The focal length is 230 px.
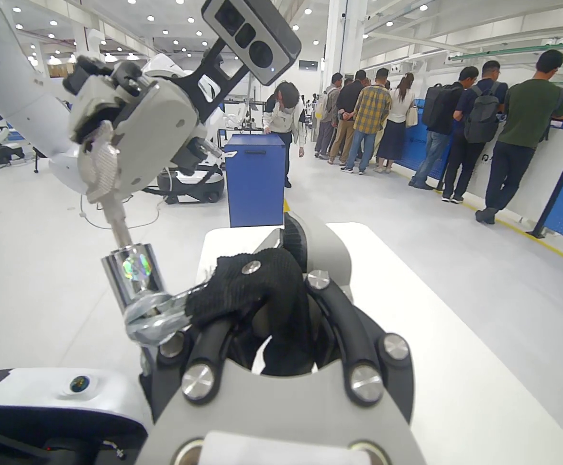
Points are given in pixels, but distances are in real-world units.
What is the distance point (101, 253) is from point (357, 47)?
15.369 feet

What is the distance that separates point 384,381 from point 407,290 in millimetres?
599

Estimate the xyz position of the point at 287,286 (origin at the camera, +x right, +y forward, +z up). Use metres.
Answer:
(0.003, 0.075, -0.017)

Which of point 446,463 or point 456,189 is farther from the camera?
point 456,189

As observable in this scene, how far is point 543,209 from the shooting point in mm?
2152

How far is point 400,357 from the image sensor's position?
0.220 ft

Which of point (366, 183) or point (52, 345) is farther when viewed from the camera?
point (366, 183)

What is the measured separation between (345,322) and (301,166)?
445.7 cm

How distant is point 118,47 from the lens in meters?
4.932

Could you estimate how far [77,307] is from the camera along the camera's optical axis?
1.336m

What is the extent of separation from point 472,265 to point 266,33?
2261mm

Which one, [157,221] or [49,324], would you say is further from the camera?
[157,221]

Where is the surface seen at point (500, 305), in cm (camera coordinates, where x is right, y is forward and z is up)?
(140.0, 139.0, -46.5)

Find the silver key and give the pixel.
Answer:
(104,161)

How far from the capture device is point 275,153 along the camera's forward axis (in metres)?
1.628

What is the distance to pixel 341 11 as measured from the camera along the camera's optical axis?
3463 millimetres

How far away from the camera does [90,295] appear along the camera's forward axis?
142.3cm

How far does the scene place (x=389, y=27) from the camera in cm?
471.8
